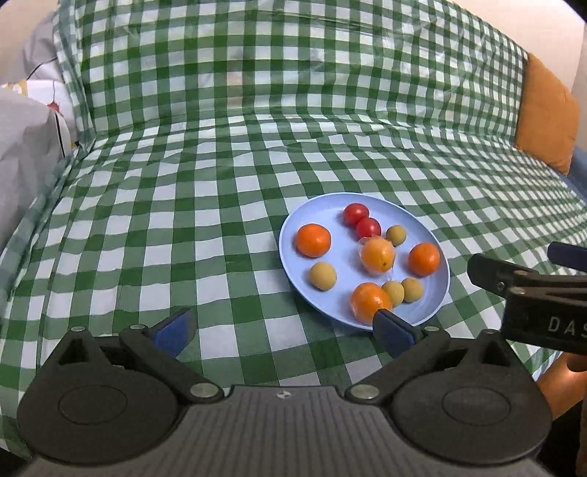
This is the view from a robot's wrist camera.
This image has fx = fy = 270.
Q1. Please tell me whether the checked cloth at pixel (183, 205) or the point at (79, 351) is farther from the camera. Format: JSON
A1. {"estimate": "checked cloth at pixel (183, 205)"}

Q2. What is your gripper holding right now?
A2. Nothing, it's empty.

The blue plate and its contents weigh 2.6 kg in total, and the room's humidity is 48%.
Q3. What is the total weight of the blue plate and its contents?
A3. The blue plate and its contents weigh 2.6 kg in total.

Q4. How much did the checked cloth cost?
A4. I can't tell the cloth's price from the photo.

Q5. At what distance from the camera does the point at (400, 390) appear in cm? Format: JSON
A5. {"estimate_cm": 5.7}

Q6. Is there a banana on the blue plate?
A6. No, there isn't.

